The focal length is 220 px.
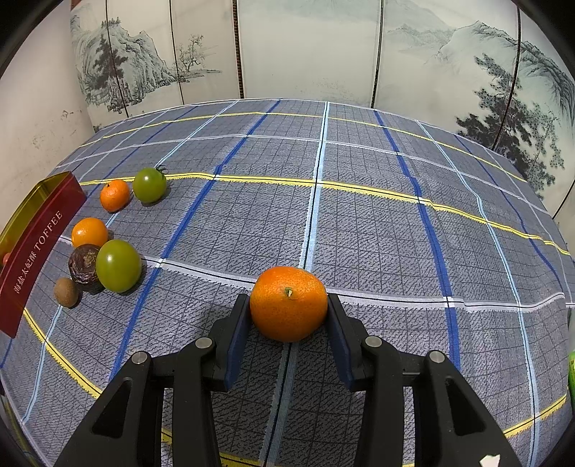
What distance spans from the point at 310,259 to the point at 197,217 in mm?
102

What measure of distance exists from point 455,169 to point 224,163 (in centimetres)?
32.2

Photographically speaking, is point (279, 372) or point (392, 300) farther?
point (392, 300)

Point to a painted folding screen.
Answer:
(309, 47)

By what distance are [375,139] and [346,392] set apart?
0.312 m

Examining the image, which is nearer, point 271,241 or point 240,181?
point 271,241

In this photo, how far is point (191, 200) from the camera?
0.630 feet

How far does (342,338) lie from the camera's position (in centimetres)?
7.9

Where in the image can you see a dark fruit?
[84,267]

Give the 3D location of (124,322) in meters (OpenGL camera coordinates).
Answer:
(-0.111, -0.054, -0.115)

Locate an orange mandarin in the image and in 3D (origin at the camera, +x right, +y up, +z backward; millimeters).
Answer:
(288, 309), at (1, -30, -97)

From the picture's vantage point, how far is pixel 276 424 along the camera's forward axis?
0.274 ft

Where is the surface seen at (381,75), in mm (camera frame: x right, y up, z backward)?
(330, 578, -539)

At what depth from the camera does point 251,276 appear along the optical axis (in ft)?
0.463

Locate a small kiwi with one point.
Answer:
[67,292]

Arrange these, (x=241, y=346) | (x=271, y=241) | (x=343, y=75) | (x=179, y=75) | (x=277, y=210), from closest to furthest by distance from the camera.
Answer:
(x=241, y=346) → (x=271, y=241) → (x=277, y=210) → (x=343, y=75) → (x=179, y=75)

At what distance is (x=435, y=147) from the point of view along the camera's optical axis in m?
0.288

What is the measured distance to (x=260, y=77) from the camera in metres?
0.646

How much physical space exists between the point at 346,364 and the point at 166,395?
10.1cm

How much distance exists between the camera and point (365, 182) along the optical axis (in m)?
0.205

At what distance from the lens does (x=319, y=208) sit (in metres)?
0.181
